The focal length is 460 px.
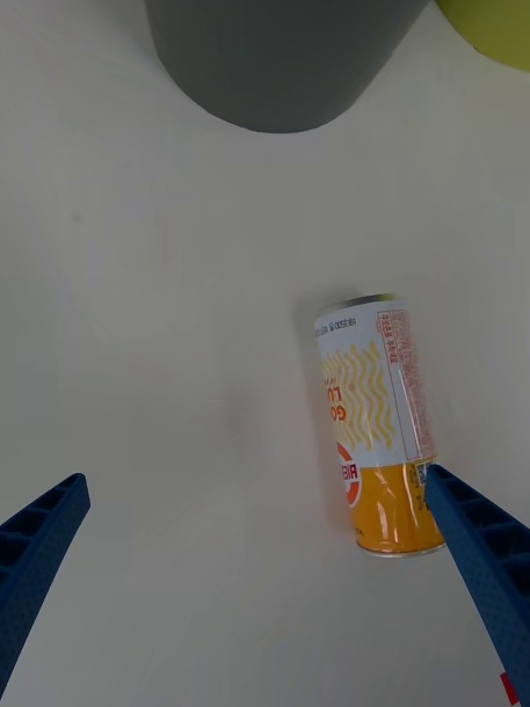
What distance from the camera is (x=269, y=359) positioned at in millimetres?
275

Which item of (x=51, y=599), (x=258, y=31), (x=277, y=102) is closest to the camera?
(x=258, y=31)

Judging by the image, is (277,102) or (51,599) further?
(277,102)

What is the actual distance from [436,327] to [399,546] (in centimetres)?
14.0

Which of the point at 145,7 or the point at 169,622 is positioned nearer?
the point at 169,622

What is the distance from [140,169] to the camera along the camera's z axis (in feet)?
0.915

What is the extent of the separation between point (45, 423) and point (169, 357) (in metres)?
0.076

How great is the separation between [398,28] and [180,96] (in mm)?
137

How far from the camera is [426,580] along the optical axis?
0.891ft

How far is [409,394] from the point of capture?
0.770 ft

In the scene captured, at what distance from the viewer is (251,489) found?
0.858 feet

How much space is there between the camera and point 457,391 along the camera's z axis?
0.956 feet

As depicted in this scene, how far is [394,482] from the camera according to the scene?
228mm

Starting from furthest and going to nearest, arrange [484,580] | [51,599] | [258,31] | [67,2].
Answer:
[67,2] > [51,599] > [258,31] > [484,580]

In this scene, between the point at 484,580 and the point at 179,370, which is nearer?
the point at 484,580

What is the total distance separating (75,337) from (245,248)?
0.373 ft

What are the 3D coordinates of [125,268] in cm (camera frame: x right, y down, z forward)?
(-8.2, -5.1, 26.8)

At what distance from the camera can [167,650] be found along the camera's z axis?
0.242 m

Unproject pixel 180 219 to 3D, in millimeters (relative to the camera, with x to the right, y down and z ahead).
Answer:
(-52, -82, 279)

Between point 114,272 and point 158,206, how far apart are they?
0.163 feet

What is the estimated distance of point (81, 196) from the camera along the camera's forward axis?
0.886 feet

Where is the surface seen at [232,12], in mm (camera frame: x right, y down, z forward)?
(-15, -155, 204)

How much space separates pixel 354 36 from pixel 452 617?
32.2 centimetres
